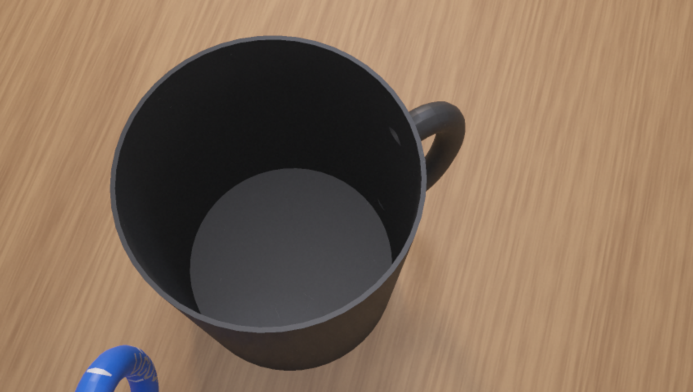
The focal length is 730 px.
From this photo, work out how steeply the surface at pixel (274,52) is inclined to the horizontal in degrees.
90 deg
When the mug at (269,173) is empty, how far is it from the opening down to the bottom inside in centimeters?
11 centimeters
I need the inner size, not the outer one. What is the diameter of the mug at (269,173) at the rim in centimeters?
8 centimeters
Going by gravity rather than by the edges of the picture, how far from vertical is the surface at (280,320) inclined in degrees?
90 deg
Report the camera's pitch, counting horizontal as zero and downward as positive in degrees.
72 deg
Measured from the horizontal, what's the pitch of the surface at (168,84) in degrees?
90 deg
